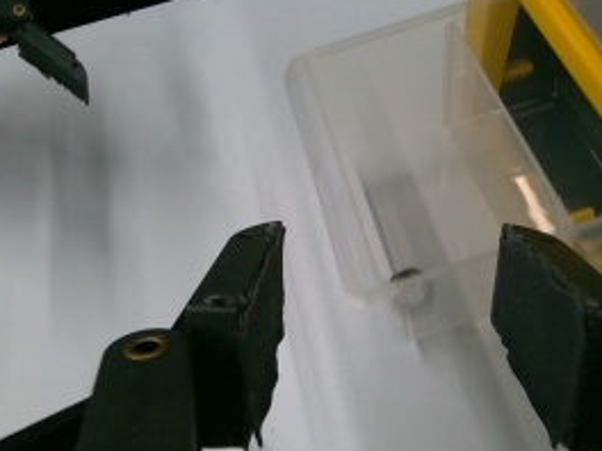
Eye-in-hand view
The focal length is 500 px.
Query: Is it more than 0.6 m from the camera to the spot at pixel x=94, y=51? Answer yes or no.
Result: No.
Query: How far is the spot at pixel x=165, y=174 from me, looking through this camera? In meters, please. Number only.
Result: 0.335
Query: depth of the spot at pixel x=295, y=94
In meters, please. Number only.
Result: 0.216
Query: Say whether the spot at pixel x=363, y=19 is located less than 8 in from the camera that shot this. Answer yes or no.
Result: No.
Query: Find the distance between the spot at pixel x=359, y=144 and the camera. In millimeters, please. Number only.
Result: 279
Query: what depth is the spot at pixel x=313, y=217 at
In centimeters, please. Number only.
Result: 29.9
